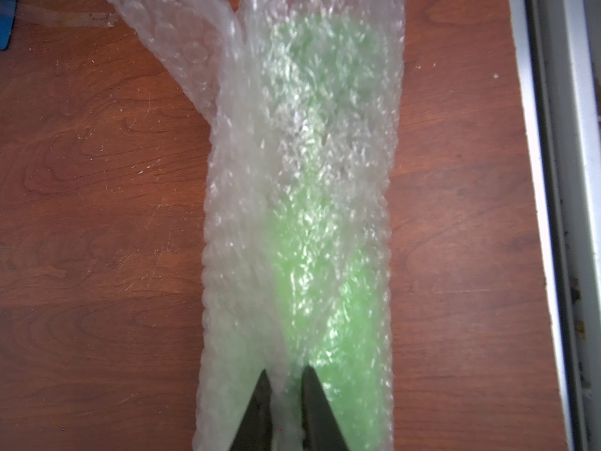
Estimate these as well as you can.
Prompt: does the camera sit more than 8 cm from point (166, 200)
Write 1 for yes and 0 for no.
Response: 1

